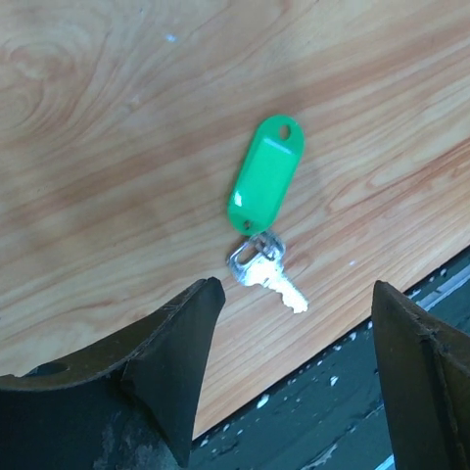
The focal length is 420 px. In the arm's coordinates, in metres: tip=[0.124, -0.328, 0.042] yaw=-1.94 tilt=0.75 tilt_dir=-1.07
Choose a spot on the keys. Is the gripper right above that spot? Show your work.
Keys: at (266, 271)
Going straight down, the gripper lands at: (249, 257)
Error right in the image ≈ 0.009 m
Error up in the image ≈ -0.008 m
Image right, in the arm's axes = (cos(yaw), sin(yaw)) = (cos(-1.94), sin(-1.94)) = (-0.361, -0.933)
Image up, in the arm's axes = (-sin(yaw), cos(yaw)) = (0.933, -0.361)
Move = error right * image right + error up * image up = 0.009 * (-0.361, -0.933) + (-0.008) * (0.933, -0.361) = (-0.011, -0.006) m
Goal = tip + move = (0.124, -0.328) + (-0.011, -0.006) = (0.113, -0.334) m
Distance to move = sqrt((-0.011)^2 + (-0.006)^2) = 0.013 m
Lined up (within 0.02 m)? 0.013 < 0.02, so yes
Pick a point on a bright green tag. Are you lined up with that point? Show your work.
Bright green tag: at (264, 176)
Going straight down, the gripper lands at: (249, 257)
Error right in the image ≈ 0.006 m
Error up in the image ≈ 0.034 m
Image right, in the arm's axes = (cos(yaw), sin(yaw)) = (cos(-1.94), sin(-1.94)) = (-0.361, -0.933)
Image up, in the arm's axes = (-sin(yaw), cos(yaw)) = (0.933, -0.361)
Move = error right * image right + error up * image up = 0.006 * (-0.361, -0.933) + 0.034 * (0.933, -0.361) = (0.030, -0.018) m
Goal = tip + move = (0.124, -0.328) + (0.030, -0.018) = (0.154, -0.346) m
Distance to move = sqrt(0.030^2 + (-0.018)^2) = 0.035 m
Lined up (within 0.02 m)? 0.035 >= 0.02, so no
